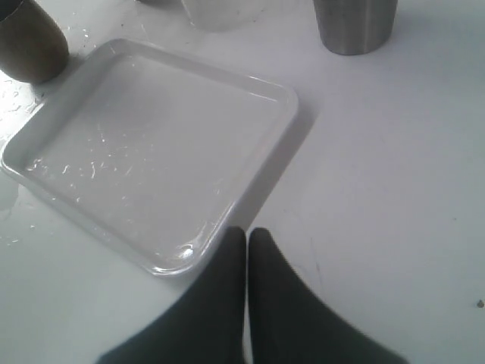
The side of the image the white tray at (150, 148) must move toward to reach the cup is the right.
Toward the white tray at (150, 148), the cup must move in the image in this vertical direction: down.
